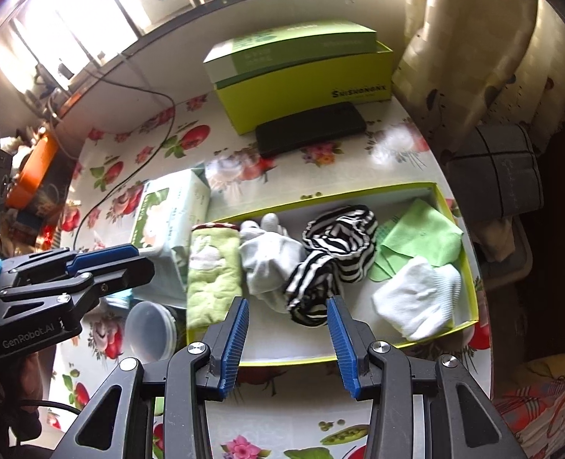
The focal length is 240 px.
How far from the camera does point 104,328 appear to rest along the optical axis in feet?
0.918

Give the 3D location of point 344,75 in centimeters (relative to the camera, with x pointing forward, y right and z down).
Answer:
(29.3, 9.2, -23.4)

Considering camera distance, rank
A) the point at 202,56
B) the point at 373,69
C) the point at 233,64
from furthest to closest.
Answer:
the point at 202,56 > the point at 373,69 > the point at 233,64

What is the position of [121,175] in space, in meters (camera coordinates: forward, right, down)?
(0.441, -0.369, -0.130)

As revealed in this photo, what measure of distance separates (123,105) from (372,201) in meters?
0.612

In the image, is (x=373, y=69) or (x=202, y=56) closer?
(x=373, y=69)

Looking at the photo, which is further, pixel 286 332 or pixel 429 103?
pixel 429 103

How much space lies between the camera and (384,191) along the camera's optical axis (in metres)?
0.230

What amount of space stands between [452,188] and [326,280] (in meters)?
0.439

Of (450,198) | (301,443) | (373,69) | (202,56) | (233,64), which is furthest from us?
(202,56)

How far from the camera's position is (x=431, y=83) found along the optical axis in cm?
27.1

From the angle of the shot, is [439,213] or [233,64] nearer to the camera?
[439,213]

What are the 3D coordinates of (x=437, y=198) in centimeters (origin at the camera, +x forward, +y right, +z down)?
(21.4, 16.7, -3.5)

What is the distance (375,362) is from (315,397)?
0.533 ft

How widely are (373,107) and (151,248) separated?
0.382 metres

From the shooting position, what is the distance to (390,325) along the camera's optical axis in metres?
0.195

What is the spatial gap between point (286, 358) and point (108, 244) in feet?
1.230

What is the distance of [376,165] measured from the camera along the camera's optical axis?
0.921 ft

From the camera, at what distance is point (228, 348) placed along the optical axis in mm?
80

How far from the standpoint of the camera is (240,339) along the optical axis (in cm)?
9.9

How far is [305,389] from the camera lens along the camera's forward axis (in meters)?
0.191

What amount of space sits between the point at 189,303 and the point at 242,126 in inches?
11.18

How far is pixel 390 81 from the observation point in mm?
301
